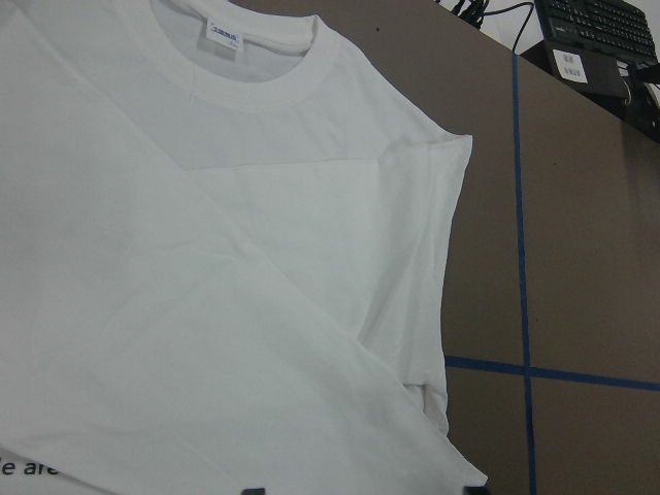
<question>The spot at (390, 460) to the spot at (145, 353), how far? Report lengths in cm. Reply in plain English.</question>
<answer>The distance from the spot at (390, 460) to the spot at (145, 353) is 20.8cm.</answer>
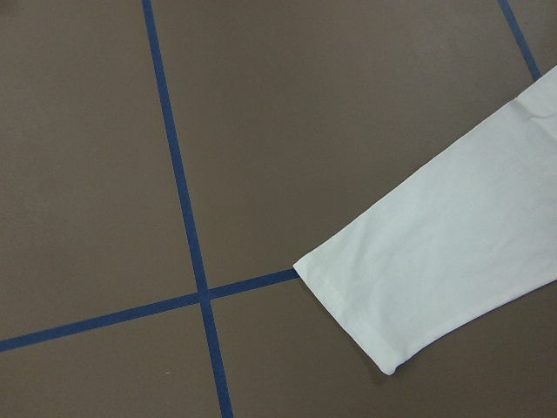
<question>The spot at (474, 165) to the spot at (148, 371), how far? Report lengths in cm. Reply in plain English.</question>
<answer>The distance from the spot at (474, 165) to the spot at (148, 371) is 37.4cm.</answer>
